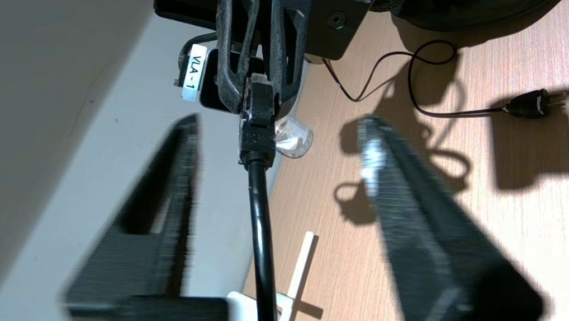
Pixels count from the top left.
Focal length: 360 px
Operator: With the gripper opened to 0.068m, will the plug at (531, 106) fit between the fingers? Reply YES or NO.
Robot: YES.
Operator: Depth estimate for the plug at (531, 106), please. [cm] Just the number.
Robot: 38.5
